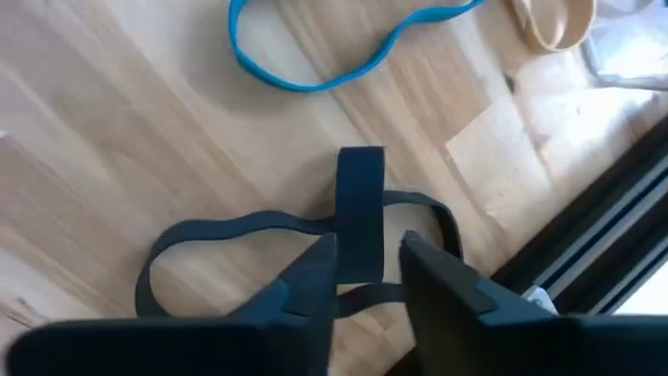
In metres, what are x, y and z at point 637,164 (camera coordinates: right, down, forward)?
(0.179, -0.014, 0.202)

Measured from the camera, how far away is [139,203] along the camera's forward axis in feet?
0.429

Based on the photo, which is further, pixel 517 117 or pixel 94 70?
pixel 517 117

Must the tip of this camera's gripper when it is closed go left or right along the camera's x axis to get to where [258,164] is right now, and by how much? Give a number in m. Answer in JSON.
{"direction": "left", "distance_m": 0.045}

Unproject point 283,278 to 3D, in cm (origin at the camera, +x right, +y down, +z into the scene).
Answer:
(-1.2, 1.9, 7.2)

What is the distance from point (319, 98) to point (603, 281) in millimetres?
208

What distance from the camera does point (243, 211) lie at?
5.67 inches

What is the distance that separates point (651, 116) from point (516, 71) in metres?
0.109

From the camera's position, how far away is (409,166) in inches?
6.44

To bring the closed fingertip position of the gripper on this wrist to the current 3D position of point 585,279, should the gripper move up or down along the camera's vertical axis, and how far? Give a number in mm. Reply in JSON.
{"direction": "down", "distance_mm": 37}

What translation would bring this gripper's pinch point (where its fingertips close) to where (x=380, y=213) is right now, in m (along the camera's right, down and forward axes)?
(0.005, -0.008, 0.026)

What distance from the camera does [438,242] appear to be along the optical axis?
17.8 cm

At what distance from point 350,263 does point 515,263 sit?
11.5cm

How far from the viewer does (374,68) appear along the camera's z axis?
0.481ft

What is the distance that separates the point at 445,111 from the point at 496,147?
0.038 m

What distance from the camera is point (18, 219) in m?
0.120

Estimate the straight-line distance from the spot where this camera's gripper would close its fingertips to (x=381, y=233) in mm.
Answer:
27

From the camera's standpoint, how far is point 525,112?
0.580ft

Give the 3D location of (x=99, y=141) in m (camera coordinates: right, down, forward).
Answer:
(-0.087, -0.017, 0.122)

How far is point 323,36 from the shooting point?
137mm

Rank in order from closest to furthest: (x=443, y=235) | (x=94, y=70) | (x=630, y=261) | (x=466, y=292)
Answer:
(x=466, y=292), (x=94, y=70), (x=443, y=235), (x=630, y=261)

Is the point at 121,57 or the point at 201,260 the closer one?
the point at 121,57

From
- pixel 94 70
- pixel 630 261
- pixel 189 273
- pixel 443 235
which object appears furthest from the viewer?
pixel 630 261

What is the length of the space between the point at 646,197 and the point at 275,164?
216 mm

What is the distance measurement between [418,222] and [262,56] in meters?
0.106

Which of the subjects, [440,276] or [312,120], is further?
[312,120]

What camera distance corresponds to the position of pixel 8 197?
0.385ft
